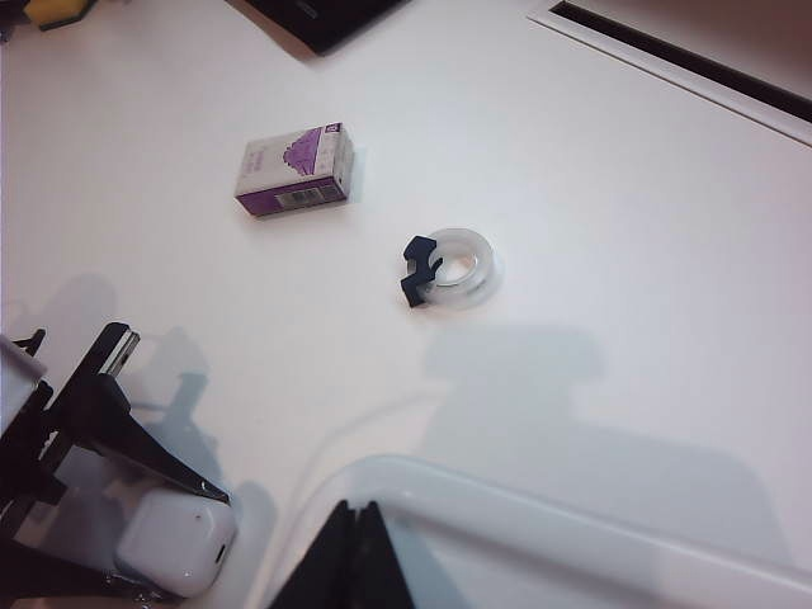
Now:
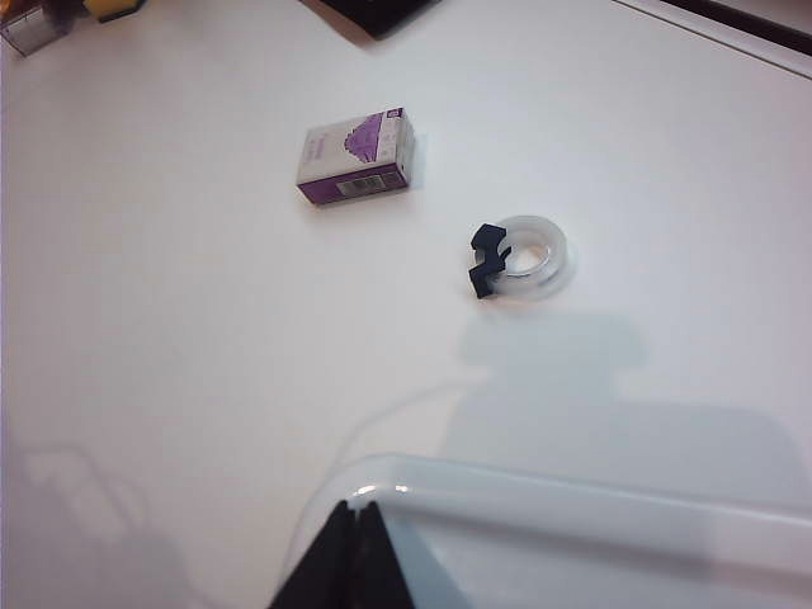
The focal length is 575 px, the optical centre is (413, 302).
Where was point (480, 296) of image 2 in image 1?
[412, 305]
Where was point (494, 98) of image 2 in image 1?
[429, 115]
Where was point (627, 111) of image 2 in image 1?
[552, 129]
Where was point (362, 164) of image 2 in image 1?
[300, 177]
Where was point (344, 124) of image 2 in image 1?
[283, 138]
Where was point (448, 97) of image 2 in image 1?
[386, 112]
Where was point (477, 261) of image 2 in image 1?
[409, 272]
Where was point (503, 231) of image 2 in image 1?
[433, 243]
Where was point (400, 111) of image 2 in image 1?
[338, 126]
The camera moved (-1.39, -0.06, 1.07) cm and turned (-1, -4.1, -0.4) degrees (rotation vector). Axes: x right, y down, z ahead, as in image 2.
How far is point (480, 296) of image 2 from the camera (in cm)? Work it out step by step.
Match in image 1: (412, 305)
Lens distortion: small
With the camera's turn undone = (412, 305) rotated by (1, 4.1, 0.4) degrees = (453, 295)
Parallax in x = 453 − 480 = -27 px
Pixels from centre = 453 − 413 = 40 px
Depth = (focal length × move right − pixels from centre × move ahead) ÷ parallax = (575 × (-1.39) − 40 × 1.07) ÷ (-27) = (-799.25 − 42.8) ÷ (-27) = -842.05 ÷ (-27) = 31.2 cm
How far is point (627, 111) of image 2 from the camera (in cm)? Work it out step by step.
Match in image 1: (552, 129)
Lens distortion: small
With the camera's turn undone = (552, 129) rotated by (1, 4.1, 0.4) degrees = (599, 115)
Parallax in x = 599 − 627 = -28 px
Pixels from centre = 599 − 413 = 186 px
Depth = (focal length × move right − pixels from centre × move ahead) ÷ parallax = (575 × (-1.39) − 186 × 1.07) ÷ (-28) = (-799.25 − 199.02) ÷ (-28) = -998.27 ÷ (-28) = 35.7 cm
